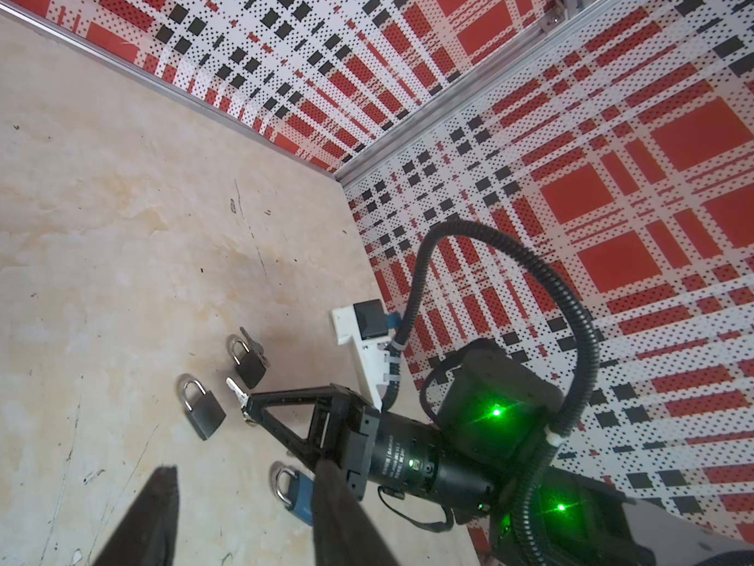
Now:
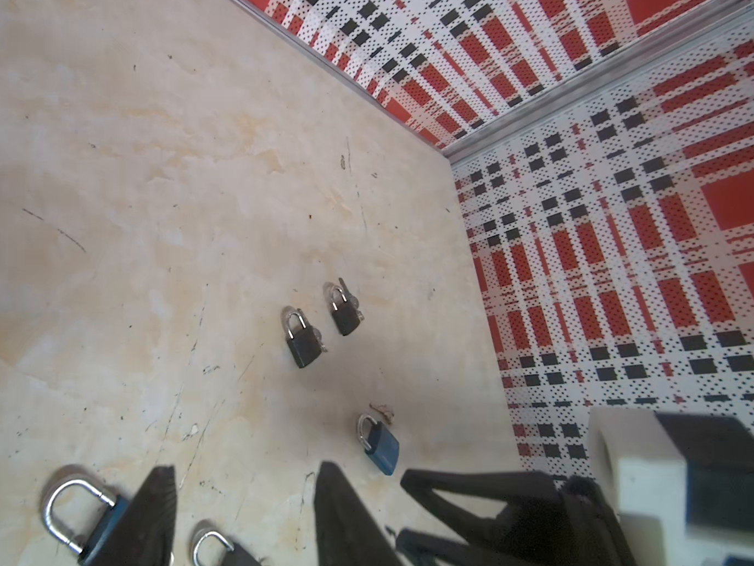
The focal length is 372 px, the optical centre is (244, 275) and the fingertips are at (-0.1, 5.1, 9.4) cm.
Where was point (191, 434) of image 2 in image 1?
[72, 565]
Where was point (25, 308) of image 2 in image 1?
out of view
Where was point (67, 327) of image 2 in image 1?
out of view
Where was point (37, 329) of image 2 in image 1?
out of view
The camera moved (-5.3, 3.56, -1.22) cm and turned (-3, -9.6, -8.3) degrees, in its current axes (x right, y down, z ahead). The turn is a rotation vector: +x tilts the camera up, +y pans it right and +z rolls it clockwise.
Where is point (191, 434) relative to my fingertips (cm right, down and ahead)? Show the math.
In image 1: (72, 565)
Lens distortion: small
Corrected for the turn = (72, 565) rotated by (3, 9.6, 8.3) degrees = (113, 497)
Parallax in x = 113 - 191 = -78 px
Pixels from centre = 113 - 244 = -131 px
Depth = (focal length * move right - pixels from centre * move ahead) / parallax = (372 * (-5.3) - (-131) * (-1.22)) / (-78) = (-1971.6 - 159.82) / (-78) = -2131.42 / (-78) = 27.3 cm
Right of the camera: about -3.9 cm
Down from the camera: about 10.9 cm
Offset = (right, down, depth) - fingertips = (-3.9, 10.9, 27.3) - (-0.1, 5.1, 9.4) = (-3.8, 5.8, 17.9) cm
If I closed now, would that point be between the fingertips? no
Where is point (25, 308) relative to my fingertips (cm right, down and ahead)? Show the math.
In image 1: out of view, so can't triangulate
Depth: about 23.5 cm
Right of the camera: about -13.9 cm
Down from the camera: about 1.9 cm
Offset = (right, down, depth) - fingertips = (-13.9, 1.9, 23.5) - (-0.1, 5.1, 9.4) = (-13.8, -3.2, 14.1) cm
If I closed now, would that point be between the fingertips? no
